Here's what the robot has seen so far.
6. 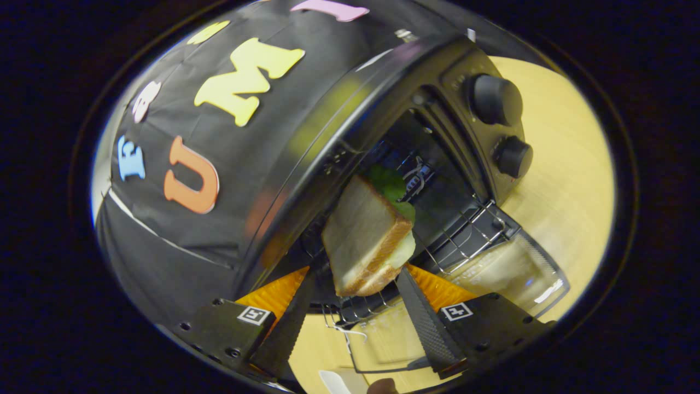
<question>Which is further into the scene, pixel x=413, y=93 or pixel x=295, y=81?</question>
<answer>Pixel x=295, y=81 is further away.</answer>
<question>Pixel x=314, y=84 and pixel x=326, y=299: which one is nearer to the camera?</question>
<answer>Pixel x=326, y=299, it seems.</answer>
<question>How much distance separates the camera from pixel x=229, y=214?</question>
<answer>Depth: 56.4 centimeters.</answer>
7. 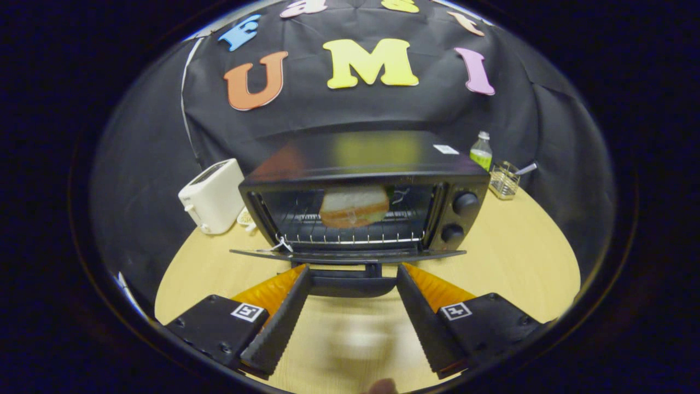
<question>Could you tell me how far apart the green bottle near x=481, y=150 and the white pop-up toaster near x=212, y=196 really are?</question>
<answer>I get 71.6 centimeters.</answer>
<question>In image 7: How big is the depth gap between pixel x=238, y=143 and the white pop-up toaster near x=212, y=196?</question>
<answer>28.5 centimeters.</answer>
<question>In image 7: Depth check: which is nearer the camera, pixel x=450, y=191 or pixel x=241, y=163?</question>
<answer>That's pixel x=450, y=191.</answer>
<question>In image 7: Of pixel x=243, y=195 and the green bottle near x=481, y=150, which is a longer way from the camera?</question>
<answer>The green bottle near x=481, y=150, it's more distant.</answer>
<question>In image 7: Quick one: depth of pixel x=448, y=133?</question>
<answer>Estimated at 62.8 centimeters.</answer>
